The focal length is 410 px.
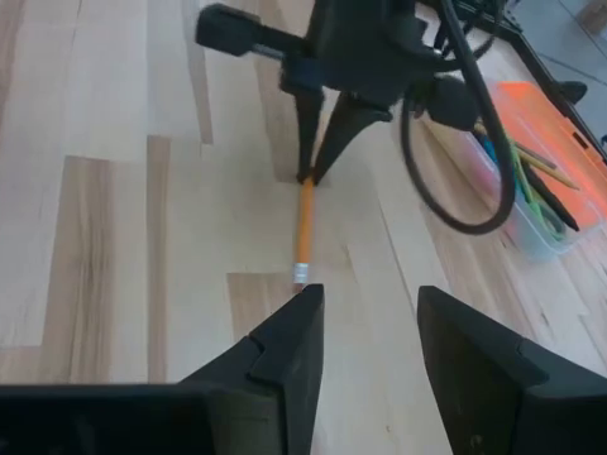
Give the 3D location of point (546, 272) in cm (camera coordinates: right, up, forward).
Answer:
(24.0, -4.4, 38.8)

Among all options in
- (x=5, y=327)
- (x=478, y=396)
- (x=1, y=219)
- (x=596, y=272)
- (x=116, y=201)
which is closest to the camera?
(x=478, y=396)

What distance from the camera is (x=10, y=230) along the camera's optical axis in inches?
8.35

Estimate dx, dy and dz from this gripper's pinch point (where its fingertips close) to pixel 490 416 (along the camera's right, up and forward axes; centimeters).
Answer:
(1.2, -1.2, -4.2)

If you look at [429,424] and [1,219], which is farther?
[429,424]

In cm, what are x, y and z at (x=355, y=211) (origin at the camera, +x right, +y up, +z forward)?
(4.2, 1.2, 32.1)

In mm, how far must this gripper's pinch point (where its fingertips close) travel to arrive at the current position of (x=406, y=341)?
183

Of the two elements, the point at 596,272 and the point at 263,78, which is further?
the point at 596,272

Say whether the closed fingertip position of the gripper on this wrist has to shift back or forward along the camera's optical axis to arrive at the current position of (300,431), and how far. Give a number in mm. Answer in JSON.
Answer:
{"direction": "back", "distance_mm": 35}

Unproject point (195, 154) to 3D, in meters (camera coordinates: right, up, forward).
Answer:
(-0.073, 0.049, 0.286)

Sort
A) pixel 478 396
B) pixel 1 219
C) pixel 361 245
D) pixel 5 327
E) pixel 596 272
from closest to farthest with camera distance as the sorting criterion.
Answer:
pixel 478 396 < pixel 5 327 < pixel 1 219 < pixel 361 245 < pixel 596 272

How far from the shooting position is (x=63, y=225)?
0.22 meters

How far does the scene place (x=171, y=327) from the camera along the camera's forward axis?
8.55 inches

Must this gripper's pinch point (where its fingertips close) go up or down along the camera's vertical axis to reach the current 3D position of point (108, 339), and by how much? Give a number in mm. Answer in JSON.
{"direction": "down", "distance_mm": 34}

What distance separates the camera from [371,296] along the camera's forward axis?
0.28m

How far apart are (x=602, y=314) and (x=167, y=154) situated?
428 millimetres

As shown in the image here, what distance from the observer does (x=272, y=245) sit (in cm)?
27.1

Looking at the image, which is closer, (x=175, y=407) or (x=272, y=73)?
(x=175, y=407)

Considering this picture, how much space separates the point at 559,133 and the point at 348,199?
1.327 ft

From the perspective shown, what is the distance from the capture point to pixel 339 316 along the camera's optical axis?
0.26m

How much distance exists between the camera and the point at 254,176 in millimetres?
297

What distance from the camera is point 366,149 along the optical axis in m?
0.37

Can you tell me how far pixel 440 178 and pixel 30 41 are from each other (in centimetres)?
34.0

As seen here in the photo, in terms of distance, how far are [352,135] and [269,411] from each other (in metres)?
0.27

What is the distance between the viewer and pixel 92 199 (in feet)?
0.78

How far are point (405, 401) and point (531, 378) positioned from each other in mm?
210

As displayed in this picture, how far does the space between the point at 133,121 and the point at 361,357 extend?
0.693 feet
